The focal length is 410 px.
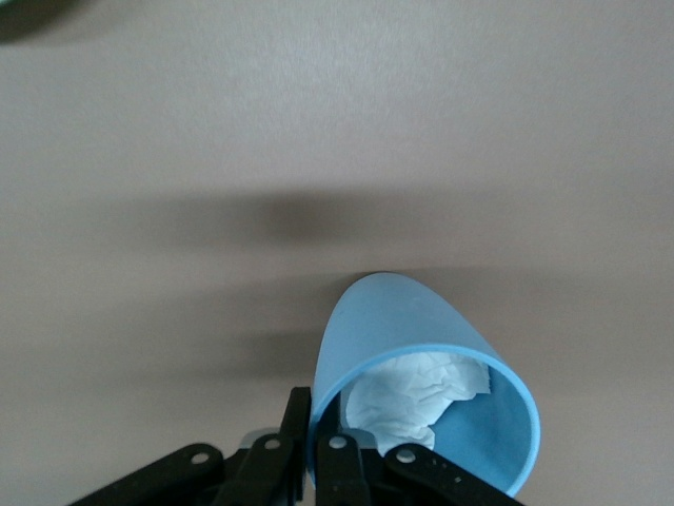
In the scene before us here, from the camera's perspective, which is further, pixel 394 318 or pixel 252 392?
pixel 252 392

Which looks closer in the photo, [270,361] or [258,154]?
[258,154]

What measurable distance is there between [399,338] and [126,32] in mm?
185

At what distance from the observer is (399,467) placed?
0.105 meters

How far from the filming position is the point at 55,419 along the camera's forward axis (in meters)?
0.245

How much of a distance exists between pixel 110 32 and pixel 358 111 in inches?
4.77

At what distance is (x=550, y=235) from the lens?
0.739 ft

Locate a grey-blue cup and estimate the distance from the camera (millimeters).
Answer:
(421, 348), 123 millimeters

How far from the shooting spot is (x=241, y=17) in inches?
7.41

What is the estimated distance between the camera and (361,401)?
0.180 m

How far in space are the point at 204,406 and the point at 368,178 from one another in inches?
6.56

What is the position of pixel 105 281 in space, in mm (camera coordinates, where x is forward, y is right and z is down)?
(222, -128, 13)

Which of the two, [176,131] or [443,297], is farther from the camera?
[443,297]

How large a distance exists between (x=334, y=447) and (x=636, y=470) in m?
0.275

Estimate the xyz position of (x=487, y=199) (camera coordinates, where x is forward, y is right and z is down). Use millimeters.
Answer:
(218, 78, -31)

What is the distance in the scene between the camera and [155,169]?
0.676 ft

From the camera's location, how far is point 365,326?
149 millimetres

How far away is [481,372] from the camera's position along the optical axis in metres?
0.178
